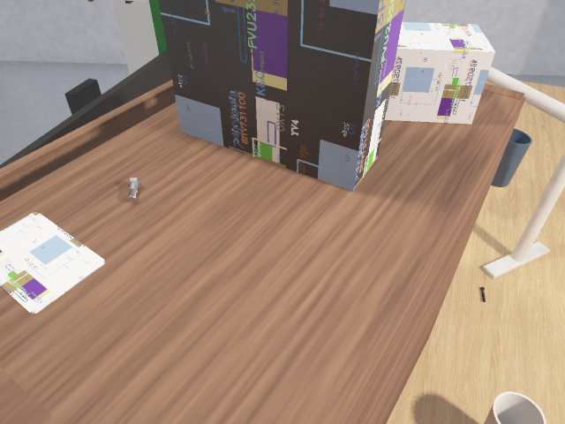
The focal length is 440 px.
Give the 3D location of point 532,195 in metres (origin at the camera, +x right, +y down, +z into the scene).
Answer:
(0.611, -0.040, 1.085)

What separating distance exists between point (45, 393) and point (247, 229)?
0.159 m

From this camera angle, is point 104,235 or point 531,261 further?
point 531,261

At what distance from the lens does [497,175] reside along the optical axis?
0.901 metres

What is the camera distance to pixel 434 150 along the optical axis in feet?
1.319

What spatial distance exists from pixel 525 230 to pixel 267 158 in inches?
27.15

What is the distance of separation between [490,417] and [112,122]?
60.5 cm

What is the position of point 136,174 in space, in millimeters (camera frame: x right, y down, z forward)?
(-123, -32, 375)

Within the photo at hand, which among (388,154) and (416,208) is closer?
(416,208)

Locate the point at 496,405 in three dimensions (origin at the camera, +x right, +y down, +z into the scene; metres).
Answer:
(0.294, 0.265, 0.609)

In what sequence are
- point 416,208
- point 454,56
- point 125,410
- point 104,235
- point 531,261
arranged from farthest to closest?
point 531,261, point 454,56, point 416,208, point 104,235, point 125,410

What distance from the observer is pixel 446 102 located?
42.1 centimetres

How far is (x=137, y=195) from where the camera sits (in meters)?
0.355

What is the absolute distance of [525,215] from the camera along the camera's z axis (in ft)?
3.390

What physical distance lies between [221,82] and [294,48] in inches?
3.11

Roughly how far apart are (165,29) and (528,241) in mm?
798

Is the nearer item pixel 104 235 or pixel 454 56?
pixel 104 235

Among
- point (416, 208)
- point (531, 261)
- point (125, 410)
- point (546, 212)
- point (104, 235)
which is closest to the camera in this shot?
point (125, 410)

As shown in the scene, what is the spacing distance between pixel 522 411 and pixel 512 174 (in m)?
0.476

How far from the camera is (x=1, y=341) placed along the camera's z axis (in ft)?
0.845

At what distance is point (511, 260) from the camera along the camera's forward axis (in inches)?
35.99

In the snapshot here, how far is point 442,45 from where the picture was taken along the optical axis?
39.4 cm

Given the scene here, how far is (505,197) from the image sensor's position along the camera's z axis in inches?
42.53
